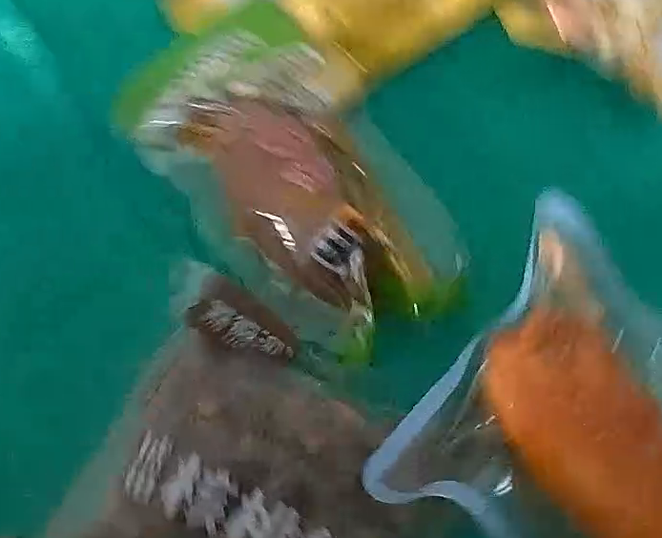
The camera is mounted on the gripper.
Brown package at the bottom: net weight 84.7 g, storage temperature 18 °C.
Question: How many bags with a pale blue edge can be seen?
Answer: Just one

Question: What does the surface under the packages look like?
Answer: A plain green surface

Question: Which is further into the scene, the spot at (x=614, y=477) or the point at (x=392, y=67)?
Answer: The point at (x=392, y=67)

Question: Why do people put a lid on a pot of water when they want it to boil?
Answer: A lid keeps the heat in, so the water boils sooner.

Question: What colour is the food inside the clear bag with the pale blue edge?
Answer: The food in that bag is orange.

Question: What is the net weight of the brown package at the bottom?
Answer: 84.7 g

